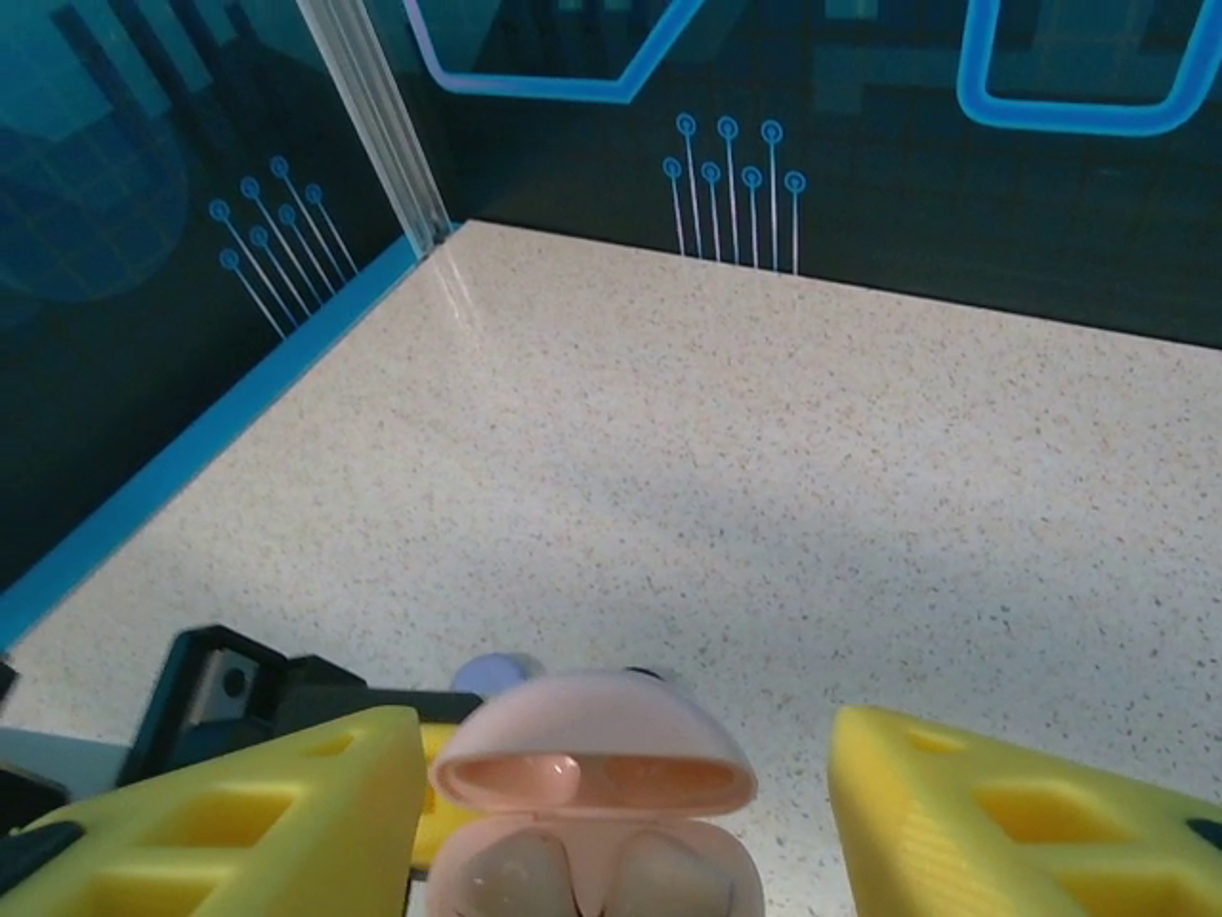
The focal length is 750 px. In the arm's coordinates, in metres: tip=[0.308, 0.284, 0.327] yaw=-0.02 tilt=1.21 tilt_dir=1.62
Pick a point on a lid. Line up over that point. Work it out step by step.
Lid: pixel (600, 744)
Where the gripper would land: (644, 785)
Offset right in the image ≈ -0.005 m
Offset up in the image ≈ 0.004 m
Image right, in the arm's axes = (cos(yaw), sin(yaw)) = (cos(-0.02), sin(-0.02)) = (1.000, -0.020)
Image up, in the arm's axes = (-sin(yaw), cos(yaw)) = (0.020, 1.000)
Move = offset right × image right + offset up × image up = -0.005 × (1.000, -0.020) + 0.004 × (0.020, 1.000) = (-0.005, 0.004) m
New position = tip + move = (0.308, 0.284) + (-0.005, 0.004) = (0.303, 0.288) m
Length of the move = √((-0.005)² + 0.004²) = 0.006 m
Lined up to begin with (within 0.02 m)? 0.006 < 0.02, so yes
